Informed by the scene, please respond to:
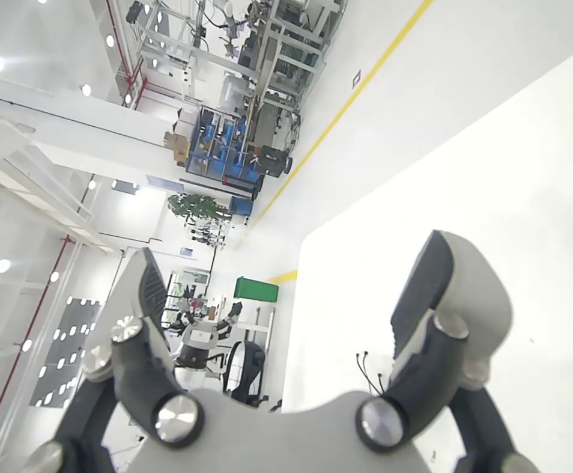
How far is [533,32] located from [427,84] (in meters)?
0.53

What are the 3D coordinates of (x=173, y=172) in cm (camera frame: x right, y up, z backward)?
(-226.9, 129.3, -526.5)

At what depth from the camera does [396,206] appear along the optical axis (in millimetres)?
457

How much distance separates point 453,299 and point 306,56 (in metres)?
4.33

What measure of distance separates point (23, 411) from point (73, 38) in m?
7.27

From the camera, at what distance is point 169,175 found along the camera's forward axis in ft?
17.16

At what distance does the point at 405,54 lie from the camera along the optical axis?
1788 millimetres

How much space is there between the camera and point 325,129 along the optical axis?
2.89 metres

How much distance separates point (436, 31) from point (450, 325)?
2075mm

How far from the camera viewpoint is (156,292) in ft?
0.35

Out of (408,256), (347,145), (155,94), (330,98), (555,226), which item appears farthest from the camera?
(155,94)

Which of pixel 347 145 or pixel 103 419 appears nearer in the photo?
pixel 103 419

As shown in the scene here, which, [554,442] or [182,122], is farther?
[182,122]

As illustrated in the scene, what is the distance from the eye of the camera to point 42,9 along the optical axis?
3.73 metres

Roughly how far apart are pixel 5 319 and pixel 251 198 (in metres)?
5.18

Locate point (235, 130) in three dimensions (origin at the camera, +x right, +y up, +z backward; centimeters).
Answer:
(-94.0, 194.5, -480.5)

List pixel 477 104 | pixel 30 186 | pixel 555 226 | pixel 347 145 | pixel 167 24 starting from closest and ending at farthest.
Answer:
pixel 555 226
pixel 477 104
pixel 347 145
pixel 167 24
pixel 30 186

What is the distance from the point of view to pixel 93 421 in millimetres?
70

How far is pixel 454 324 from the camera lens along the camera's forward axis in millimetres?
75

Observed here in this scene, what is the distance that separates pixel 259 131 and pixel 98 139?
304.3 centimetres

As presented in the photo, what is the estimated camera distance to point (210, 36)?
4.04 m

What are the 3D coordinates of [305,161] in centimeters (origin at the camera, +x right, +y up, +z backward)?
(23.2, 93.0, -331.4)

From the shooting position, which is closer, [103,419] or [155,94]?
[103,419]
